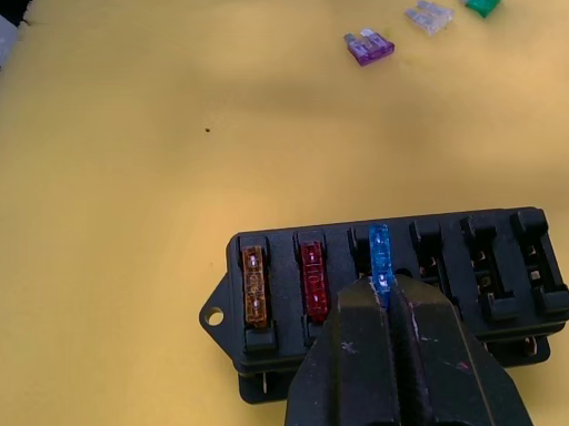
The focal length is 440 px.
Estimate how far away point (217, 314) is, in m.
0.14
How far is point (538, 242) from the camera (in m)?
0.13
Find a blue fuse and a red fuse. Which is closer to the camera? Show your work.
Blue fuse: pixel (380, 247), depth ≈ 10.0 cm
Red fuse: pixel (311, 251), depth ≈ 12.3 cm
Depths: 10.0 < 12.3
Answer: blue fuse
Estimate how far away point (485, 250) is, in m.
0.13
